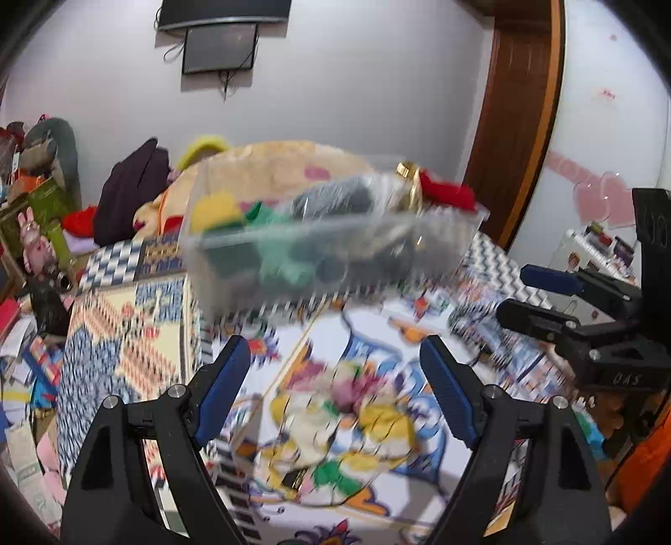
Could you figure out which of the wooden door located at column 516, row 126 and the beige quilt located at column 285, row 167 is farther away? Comparing the wooden door located at column 516, row 126 with the beige quilt located at column 285, row 167, the object at greater depth is the wooden door.
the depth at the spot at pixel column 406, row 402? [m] The estimated depth of the spot at pixel column 406, row 402 from the camera is 0.15 meters.
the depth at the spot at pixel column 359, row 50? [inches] The depth of the spot at pixel column 359, row 50 is 47 inches.
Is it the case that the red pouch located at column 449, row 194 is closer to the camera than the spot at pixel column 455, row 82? yes
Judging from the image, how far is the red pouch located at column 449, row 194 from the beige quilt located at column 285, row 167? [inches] Measured in 3D, the distance from the red pouch located at column 449, row 194 to the beige quilt located at column 285, row 167 is 7 inches.
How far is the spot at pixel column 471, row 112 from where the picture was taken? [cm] From the viewpoint of this photo, the spot at pixel column 471, row 112 is 179 centimeters away.
